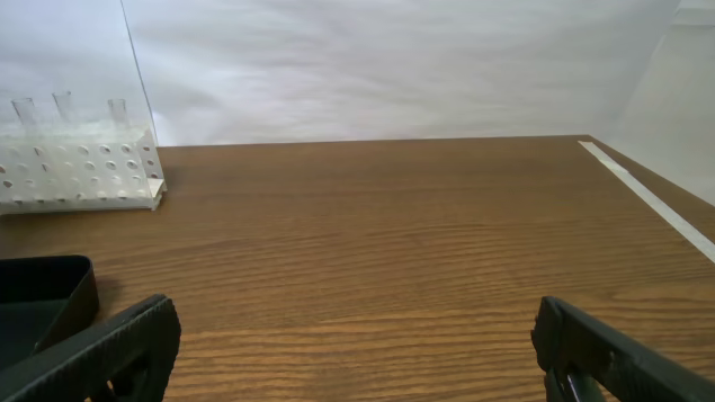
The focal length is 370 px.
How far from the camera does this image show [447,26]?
56.3cm

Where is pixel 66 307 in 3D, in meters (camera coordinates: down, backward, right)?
(0.076, -0.257, -0.206)

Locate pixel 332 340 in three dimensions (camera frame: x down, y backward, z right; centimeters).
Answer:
(11.2, -29.4, -2.0)

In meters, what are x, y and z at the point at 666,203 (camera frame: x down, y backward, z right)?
(0.003, -0.502, 0.425)

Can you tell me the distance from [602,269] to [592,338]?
373 mm

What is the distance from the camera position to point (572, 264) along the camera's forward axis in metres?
0.386

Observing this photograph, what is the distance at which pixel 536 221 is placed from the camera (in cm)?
45.2

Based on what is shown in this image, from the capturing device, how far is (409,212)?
1.503 ft

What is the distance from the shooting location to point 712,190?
1.780ft

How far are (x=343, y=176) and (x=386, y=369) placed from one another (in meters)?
0.308

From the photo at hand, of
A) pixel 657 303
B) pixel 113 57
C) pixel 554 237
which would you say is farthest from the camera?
pixel 113 57

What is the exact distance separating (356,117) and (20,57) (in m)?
0.476

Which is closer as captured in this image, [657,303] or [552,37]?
[657,303]

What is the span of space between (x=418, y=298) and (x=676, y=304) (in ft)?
0.799

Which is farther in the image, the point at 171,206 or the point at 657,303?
the point at 171,206

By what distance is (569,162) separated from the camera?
0.604m

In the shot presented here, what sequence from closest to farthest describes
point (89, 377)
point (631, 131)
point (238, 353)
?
point (89, 377) → point (238, 353) → point (631, 131)

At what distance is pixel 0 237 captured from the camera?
387 millimetres

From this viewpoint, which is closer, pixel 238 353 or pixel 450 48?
pixel 238 353

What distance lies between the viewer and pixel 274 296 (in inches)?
13.05

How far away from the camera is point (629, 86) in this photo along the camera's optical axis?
66.7cm

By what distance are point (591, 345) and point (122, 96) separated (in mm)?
645

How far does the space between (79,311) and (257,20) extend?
42.3 cm
